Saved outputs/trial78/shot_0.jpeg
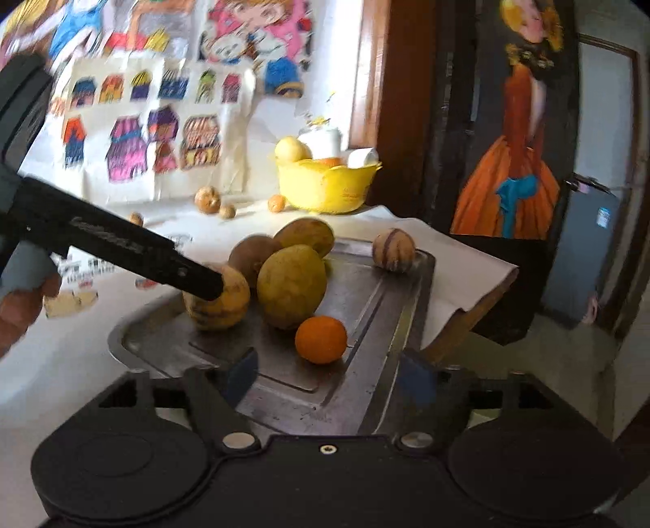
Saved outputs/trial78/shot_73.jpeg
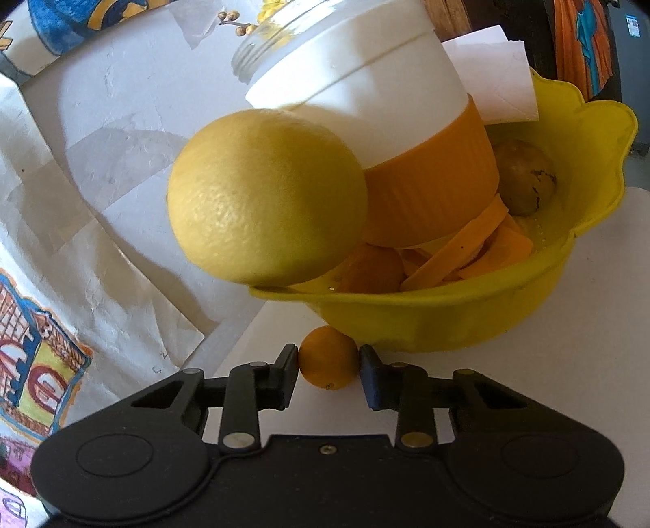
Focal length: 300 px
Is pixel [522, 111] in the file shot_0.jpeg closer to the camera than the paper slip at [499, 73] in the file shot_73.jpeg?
no

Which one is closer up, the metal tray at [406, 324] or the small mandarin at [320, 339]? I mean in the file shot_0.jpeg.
the small mandarin

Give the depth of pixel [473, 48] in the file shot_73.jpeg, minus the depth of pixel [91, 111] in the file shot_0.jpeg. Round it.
-21 centimetres

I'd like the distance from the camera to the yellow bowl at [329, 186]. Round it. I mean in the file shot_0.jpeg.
51 centimetres

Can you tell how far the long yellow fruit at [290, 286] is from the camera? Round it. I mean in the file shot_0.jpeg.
21 centimetres

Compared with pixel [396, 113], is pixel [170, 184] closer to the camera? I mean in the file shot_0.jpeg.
yes

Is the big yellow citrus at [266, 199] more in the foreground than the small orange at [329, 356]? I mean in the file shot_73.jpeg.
yes

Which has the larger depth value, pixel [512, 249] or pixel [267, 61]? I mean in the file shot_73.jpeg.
pixel [512, 249]

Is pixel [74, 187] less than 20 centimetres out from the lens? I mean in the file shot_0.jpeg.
no

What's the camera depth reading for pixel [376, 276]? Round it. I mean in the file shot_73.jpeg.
12 centimetres

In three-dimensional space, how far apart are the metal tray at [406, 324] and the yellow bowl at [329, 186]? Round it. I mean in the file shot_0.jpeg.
35 centimetres

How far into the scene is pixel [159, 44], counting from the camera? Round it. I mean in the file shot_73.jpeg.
13 centimetres

